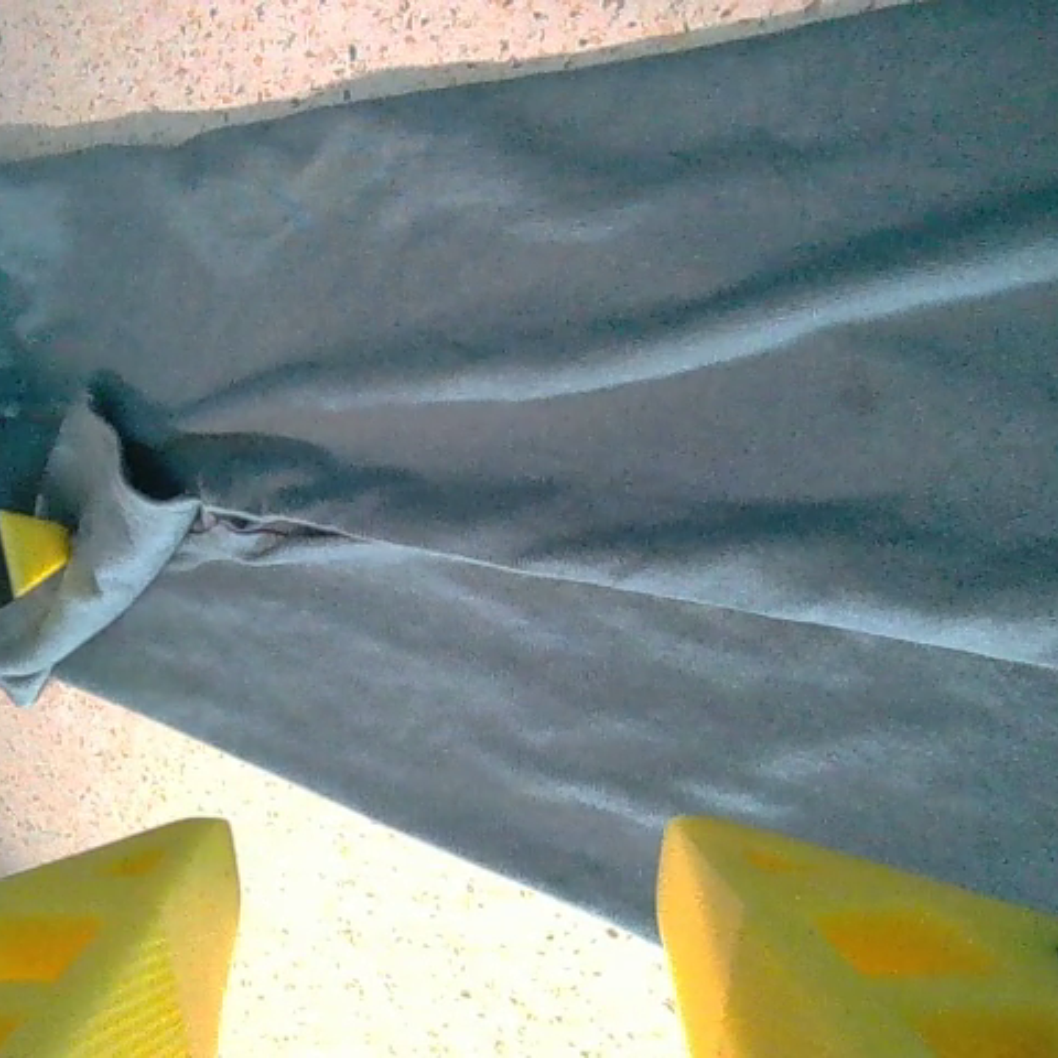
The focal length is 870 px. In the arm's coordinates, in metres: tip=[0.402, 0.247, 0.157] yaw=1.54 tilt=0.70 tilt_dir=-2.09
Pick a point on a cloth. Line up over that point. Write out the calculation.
Cloth: pixel (642, 439)
Where the gripper would land: (797, 608)
Error right in the image ≈ -0.039 m
Error up in the image ≈ 0.039 m
Image right, in the arm's axes = (cos(yaw), sin(yaw)) = (cos(1.54), sin(1.54)) = (0.031, 1.000)
Image up, in the arm's axes = (-sin(yaw), cos(yaw)) = (-1.000, 0.031)
Move = error right * image right + error up * image up = -0.039 * (0.031, 1.000) + 0.039 * (-1.000, 0.031) = (-0.040, -0.038) m
New position = tip + move = (0.402, 0.247) + (-0.040, -0.038) = (0.362, 0.209) m
Distance to move = sqrt((-0.040)^2 + (-0.038)^2) = 0.055 m
Lined up already (within 0.02 m)? 0.055 >= 0.02, so no
